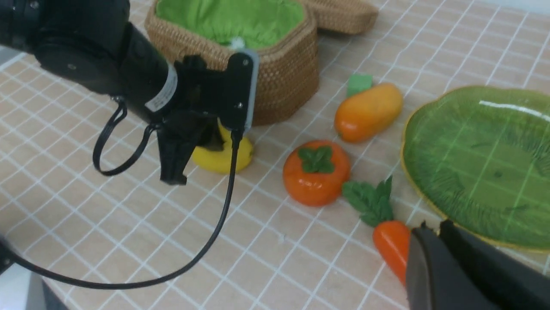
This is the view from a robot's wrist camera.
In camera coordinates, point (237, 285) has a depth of 0.44 m.
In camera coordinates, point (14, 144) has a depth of 0.64 m.
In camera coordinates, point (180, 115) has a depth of 0.37 m.
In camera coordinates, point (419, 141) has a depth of 0.53 m.
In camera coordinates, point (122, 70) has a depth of 0.30 m.
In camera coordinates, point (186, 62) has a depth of 0.42 m.
